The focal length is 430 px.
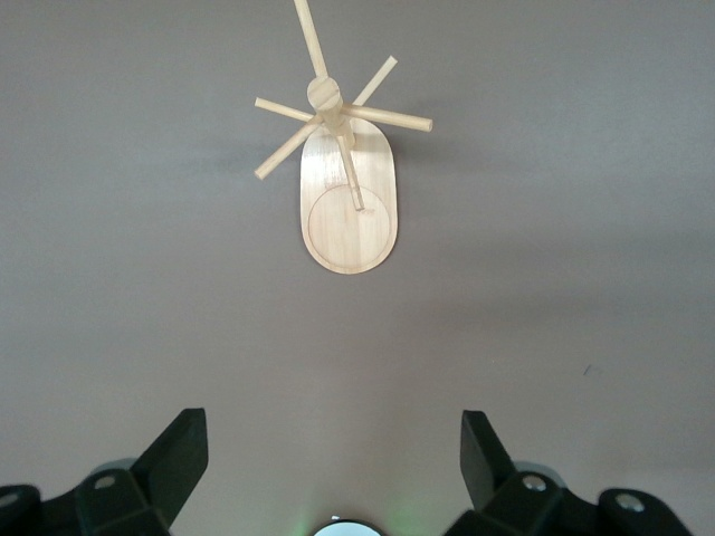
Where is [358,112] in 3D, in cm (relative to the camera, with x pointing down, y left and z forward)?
(-14.6, 0.3, 39.2)

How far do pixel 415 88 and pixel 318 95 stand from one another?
0.31 metres

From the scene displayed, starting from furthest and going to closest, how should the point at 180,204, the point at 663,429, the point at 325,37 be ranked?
the point at 663,429
the point at 180,204
the point at 325,37

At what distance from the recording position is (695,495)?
0.69 metres

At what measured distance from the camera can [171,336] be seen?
666 millimetres

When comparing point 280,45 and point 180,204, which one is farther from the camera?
point 180,204

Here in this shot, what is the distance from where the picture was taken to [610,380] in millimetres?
661

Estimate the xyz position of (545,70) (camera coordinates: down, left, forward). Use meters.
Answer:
(-0.277, -0.253, 0.588)

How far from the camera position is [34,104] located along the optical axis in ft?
2.01

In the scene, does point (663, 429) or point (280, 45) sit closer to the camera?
point (280, 45)

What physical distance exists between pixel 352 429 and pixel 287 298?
0.23 m

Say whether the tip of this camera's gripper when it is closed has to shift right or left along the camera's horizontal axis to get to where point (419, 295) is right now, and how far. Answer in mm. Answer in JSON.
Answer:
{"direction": "right", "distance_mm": 97}

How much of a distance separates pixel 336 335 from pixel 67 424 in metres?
0.47

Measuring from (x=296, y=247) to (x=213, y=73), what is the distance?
0.27m

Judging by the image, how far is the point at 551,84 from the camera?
591 millimetres

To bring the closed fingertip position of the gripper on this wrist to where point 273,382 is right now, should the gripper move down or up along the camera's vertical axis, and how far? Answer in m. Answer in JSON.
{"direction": "down", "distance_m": 0.109}

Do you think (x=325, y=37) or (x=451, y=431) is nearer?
(x=325, y=37)

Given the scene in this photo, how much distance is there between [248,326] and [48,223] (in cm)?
33.3

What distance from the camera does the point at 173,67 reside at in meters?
0.60

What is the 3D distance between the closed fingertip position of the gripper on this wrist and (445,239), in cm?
49.8

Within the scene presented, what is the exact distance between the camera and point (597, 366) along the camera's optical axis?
0.66 meters

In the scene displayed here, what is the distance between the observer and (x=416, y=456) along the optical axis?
690mm

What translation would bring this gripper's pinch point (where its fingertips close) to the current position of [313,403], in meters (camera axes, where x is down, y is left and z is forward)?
(0.143, 0.065, 0.515)

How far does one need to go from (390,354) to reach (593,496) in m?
0.41

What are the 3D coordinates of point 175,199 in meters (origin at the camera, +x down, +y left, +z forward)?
(-0.107, 0.270, 0.630)

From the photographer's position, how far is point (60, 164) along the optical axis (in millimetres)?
625

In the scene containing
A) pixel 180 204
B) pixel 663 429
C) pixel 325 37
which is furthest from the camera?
pixel 663 429
